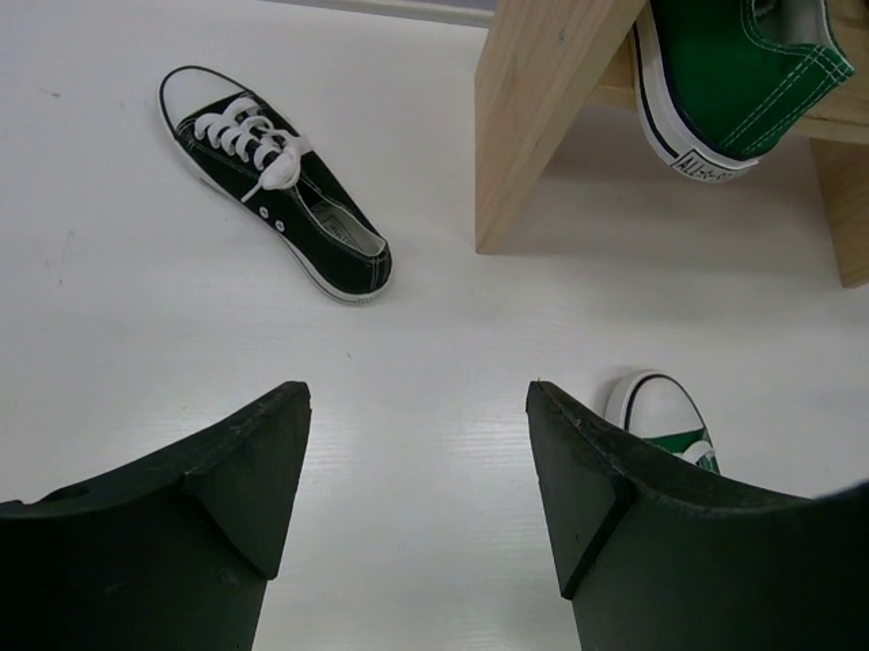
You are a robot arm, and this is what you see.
Query: Determine the physical width of the black shoe at (272, 176). Report lengths in mm.
Result: 71 mm.
